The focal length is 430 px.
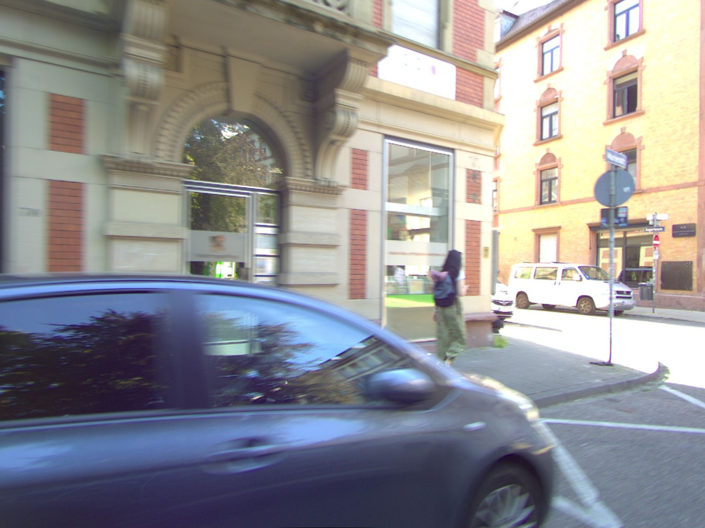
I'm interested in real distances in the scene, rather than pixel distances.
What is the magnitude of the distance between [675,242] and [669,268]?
3.37ft

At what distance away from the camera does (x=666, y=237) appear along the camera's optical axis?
18.3 m

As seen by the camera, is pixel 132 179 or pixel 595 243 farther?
pixel 595 243

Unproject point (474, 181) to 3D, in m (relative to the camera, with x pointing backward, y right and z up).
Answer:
(-8.29, 2.28, 1.50)

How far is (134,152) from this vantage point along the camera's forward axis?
4903 mm

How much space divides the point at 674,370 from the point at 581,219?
623 inches

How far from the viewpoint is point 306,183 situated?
20.1 ft

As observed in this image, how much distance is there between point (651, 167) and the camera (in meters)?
18.6

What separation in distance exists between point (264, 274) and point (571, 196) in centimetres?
2012

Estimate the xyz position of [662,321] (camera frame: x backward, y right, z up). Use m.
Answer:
(-13.72, 9.42, -1.69)

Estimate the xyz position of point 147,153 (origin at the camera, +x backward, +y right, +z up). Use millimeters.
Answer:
(-5009, -2421, 1252)

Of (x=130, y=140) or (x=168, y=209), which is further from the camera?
(x=168, y=209)

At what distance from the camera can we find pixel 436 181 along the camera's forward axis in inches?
321

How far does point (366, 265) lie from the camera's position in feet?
22.8

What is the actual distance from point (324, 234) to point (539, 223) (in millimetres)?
20155

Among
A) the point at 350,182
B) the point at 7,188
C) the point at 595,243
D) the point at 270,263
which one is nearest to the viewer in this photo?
the point at 7,188

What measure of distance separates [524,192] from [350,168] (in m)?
20.3

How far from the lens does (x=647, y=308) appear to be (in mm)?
17173

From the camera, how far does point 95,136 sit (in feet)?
16.1

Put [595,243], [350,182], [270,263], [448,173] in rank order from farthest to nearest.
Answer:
[595,243], [448,173], [350,182], [270,263]

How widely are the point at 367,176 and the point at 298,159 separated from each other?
48.3 inches

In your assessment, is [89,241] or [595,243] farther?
[595,243]

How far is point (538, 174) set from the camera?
942 inches
